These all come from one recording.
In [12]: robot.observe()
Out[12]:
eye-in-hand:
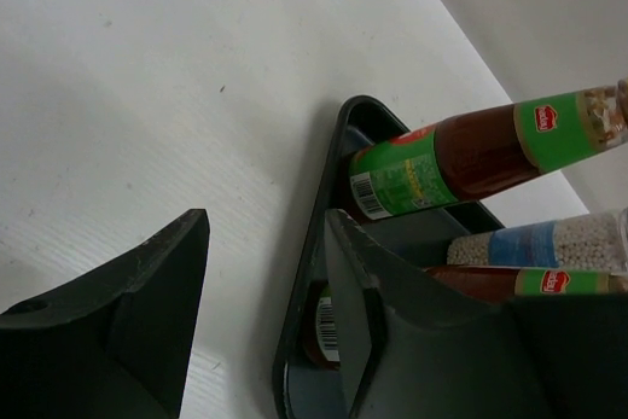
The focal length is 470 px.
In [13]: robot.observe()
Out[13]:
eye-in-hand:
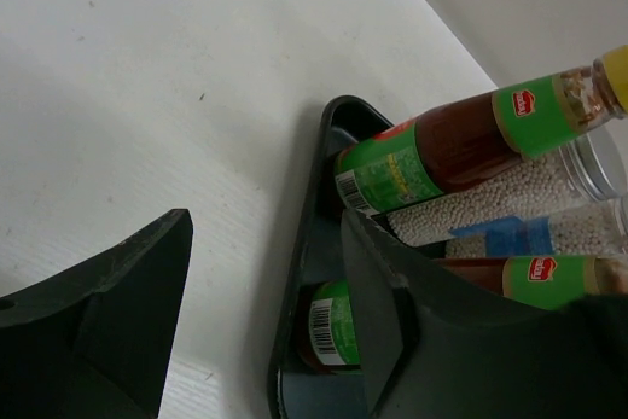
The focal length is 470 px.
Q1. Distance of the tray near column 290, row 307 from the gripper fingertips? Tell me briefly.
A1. Around 11.8 centimetres to the tray near column 290, row 307.

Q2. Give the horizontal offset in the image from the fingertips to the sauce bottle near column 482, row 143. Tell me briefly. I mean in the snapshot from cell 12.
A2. Something like 11.6 centimetres right.

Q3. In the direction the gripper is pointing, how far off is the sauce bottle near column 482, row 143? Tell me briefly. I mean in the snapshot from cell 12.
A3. Around 9.1 centimetres forward.

